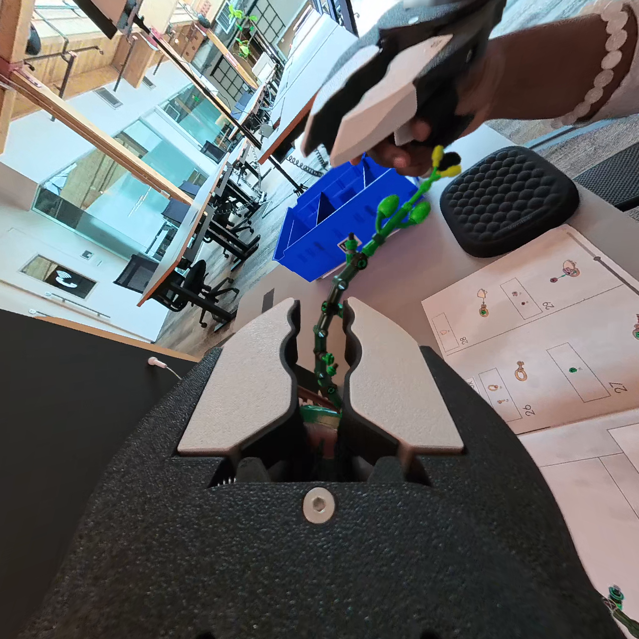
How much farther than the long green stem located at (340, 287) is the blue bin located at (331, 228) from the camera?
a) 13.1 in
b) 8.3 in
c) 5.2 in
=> a
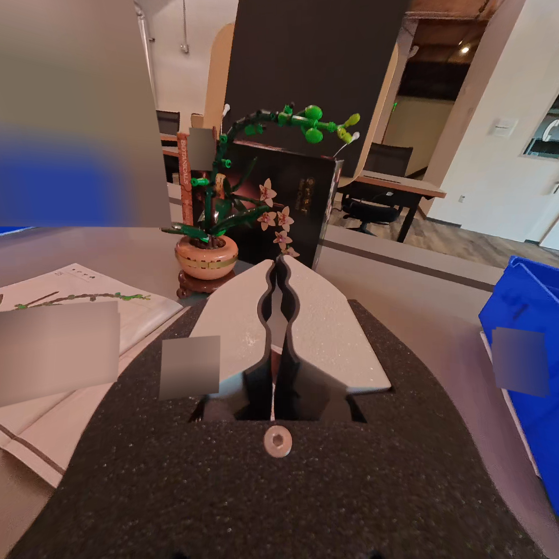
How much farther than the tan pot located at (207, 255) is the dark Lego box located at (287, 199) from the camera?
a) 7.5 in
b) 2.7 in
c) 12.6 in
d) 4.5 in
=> b
